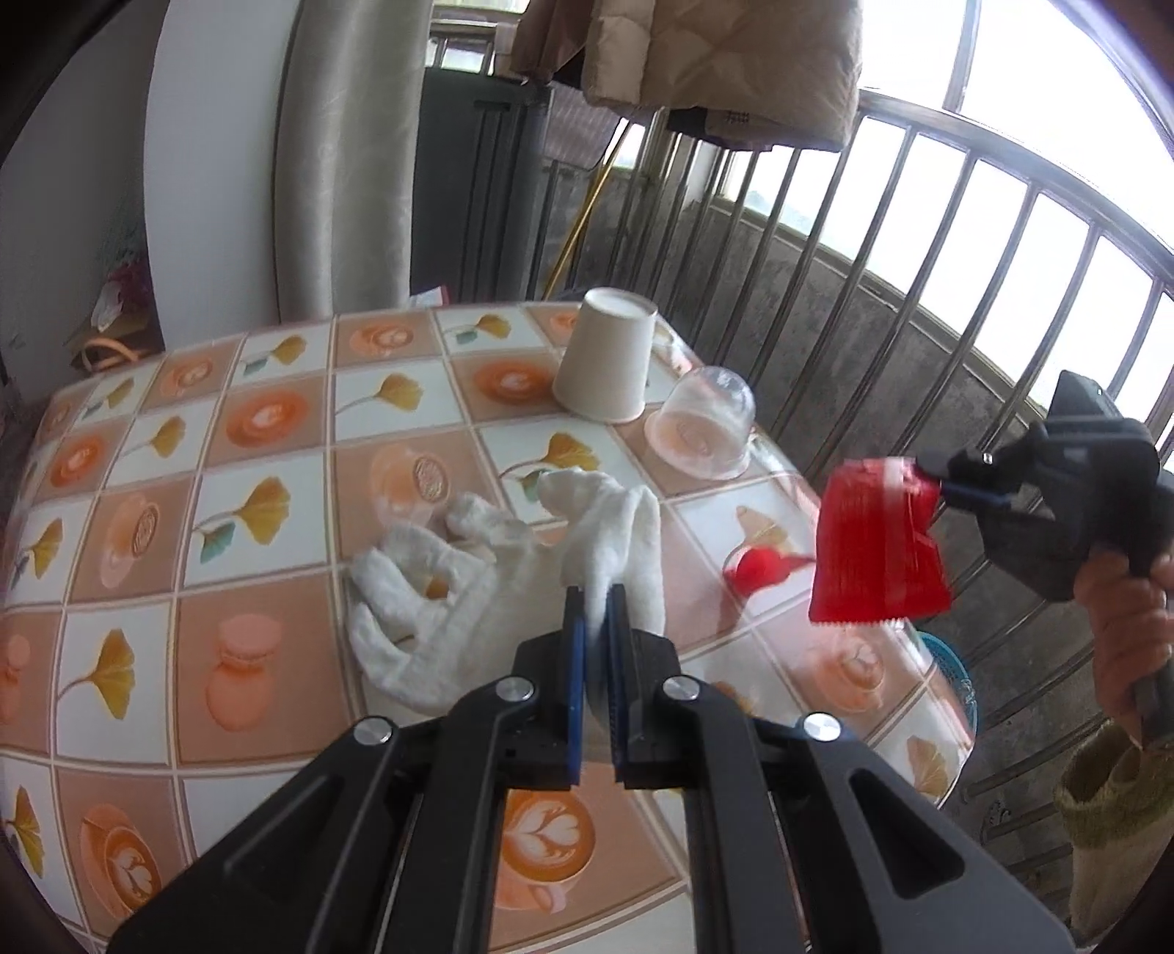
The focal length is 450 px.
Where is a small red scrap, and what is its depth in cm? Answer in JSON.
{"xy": [756, 569], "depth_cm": 23.7}
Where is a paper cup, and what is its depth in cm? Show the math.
Location: (604, 360)
Edges: (567, 345), (649, 366)
Span in pixels = √((649 - 567)² + (366 - 345)²) = 85 px
Real span ≈ 6.0 cm
Distance = focal length · real span / span in pixels = 450 · 6.0 / 85 = 31.8 cm
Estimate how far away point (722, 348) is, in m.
1.21
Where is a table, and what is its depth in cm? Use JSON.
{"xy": [219, 456], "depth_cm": 22.7}
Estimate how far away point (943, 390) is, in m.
0.64
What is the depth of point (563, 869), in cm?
12.7
